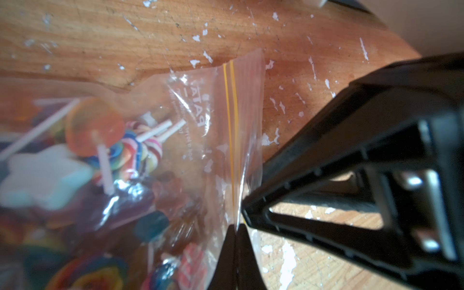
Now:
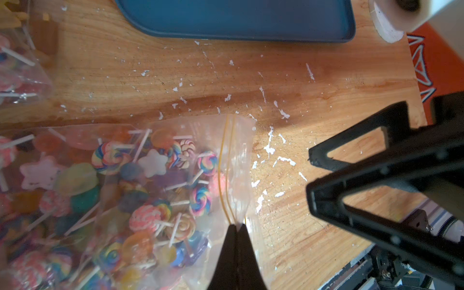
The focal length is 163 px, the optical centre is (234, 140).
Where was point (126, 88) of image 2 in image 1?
[116, 21]
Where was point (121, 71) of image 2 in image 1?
out of view
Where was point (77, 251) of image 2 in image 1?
out of view
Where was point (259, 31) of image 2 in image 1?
out of view
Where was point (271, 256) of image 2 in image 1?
out of view
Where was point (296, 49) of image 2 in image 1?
[349, 17]
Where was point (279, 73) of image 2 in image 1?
[331, 44]
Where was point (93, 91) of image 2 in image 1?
[52, 14]
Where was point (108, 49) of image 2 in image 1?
out of view
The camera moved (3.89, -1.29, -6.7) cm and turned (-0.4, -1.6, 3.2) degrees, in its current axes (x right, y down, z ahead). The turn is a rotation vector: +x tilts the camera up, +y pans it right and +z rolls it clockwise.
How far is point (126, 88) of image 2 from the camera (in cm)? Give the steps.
Match in image 1: (116, 21)
Lens distortion: small, but non-square pixels can throw off triangulation
Depth ≈ 16.2 cm
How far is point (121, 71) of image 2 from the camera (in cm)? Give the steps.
Match in image 1: out of view, so can't triangulate
Depth ≈ 16.2 cm
